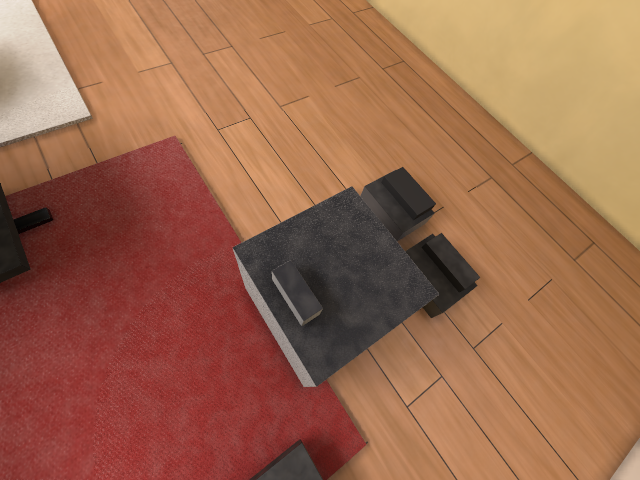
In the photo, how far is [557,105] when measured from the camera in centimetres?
136.4

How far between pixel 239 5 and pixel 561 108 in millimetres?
1745

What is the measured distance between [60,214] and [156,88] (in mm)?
709

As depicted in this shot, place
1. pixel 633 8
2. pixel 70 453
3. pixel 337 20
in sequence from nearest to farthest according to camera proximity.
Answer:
pixel 70 453, pixel 633 8, pixel 337 20

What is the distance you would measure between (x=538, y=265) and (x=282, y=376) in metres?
1.10

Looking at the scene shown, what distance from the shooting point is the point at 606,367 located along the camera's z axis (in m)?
1.11

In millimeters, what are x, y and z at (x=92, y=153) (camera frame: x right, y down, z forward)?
(-903, -343, 1231)

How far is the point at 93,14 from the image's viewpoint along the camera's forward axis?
1.58m

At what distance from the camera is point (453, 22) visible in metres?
1.57

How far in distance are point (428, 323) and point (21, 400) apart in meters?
1.24

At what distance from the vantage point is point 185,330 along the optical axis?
3.192ft

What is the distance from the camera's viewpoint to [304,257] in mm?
764

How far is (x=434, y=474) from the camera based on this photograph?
909 millimetres

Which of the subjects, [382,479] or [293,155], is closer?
[382,479]

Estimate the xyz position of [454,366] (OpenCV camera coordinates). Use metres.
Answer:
(0.456, 0.429, 1.050)

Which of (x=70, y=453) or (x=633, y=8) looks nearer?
(x=70, y=453)

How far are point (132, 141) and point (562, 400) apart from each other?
1.87 meters

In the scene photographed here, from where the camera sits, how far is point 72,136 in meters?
1.25

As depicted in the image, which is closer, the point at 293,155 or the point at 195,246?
the point at 195,246

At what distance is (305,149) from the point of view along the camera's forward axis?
1374 millimetres

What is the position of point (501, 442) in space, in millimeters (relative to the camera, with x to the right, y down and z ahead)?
(567, 632, 968)

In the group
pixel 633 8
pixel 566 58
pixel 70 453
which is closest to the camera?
pixel 70 453

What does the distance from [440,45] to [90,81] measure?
5.719 ft
